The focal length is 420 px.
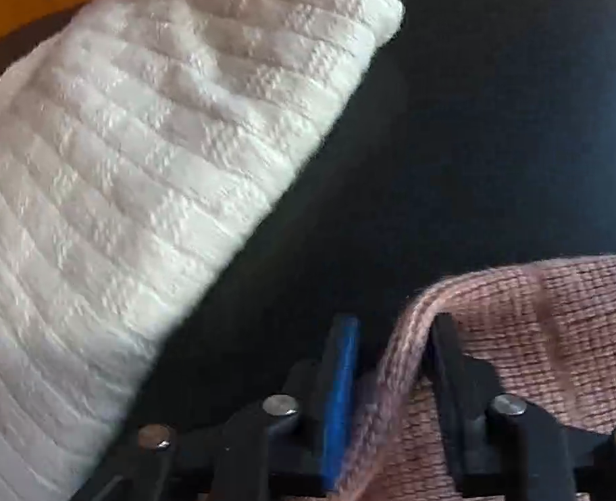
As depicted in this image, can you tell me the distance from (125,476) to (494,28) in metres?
0.228

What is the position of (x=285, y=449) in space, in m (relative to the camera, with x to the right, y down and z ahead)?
(-0.006, 0.037, 0.071)

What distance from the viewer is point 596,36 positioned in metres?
0.163

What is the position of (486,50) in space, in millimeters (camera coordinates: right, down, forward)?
(82, -95, 168)

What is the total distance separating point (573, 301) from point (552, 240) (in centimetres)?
2.9

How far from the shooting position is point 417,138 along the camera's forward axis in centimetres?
15.3

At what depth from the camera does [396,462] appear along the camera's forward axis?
101 millimetres

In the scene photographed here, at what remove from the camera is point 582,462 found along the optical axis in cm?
5.7

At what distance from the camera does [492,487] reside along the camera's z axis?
0.202 feet

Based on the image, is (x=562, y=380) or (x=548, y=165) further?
(x=548, y=165)

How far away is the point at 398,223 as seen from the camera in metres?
0.140

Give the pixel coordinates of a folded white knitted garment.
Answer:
[115,182]

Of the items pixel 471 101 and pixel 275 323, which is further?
pixel 471 101

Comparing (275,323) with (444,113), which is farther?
(444,113)

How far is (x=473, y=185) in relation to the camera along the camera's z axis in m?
0.141

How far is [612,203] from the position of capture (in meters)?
0.127

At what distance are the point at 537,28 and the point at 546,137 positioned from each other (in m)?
0.078

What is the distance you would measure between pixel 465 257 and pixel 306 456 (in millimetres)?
88
